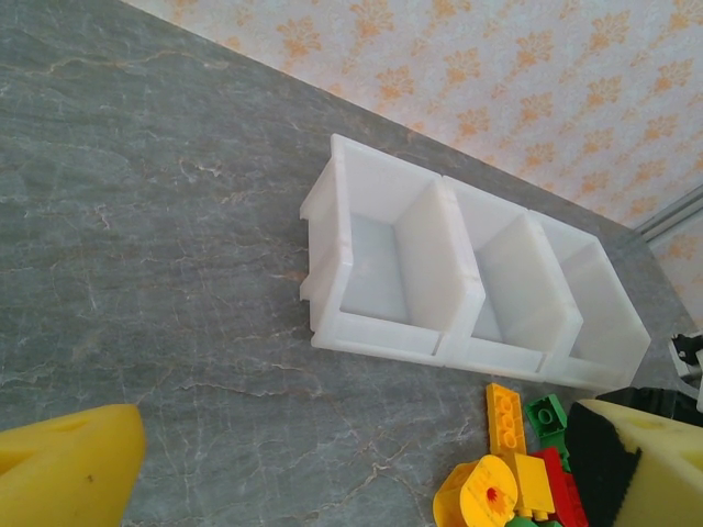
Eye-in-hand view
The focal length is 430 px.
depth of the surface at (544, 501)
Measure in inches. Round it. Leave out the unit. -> 13
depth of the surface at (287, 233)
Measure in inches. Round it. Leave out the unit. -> 16
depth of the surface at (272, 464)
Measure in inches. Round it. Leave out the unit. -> 11
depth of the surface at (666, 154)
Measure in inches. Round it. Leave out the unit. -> 29
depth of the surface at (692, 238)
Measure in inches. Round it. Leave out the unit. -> 32
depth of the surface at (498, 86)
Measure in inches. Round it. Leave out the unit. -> 24
